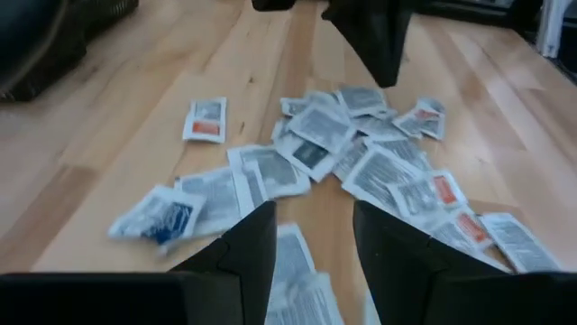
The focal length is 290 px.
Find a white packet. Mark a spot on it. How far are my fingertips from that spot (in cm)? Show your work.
Where the fingertips would meet: pixel (317, 216), depth ≈ 11.0 cm
White packet: pixel (205, 123), depth ≈ 24.6 cm
Forward = object depth - fingertip depth = 24.6 - 11.0 = 13.6 cm
Right of the fingertips ≈ -8.2 cm
Down from the fingertips ≈ -5.4 cm
Straight-line distance = √(forward² + right² + down²) = √(13.6² + (-8.2)² + (-5.4)²) = 16.8 cm
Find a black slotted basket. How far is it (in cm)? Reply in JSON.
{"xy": [93, 14], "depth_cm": 30.9}
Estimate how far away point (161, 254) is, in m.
0.166
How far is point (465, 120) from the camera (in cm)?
29.9
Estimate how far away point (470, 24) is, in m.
0.520
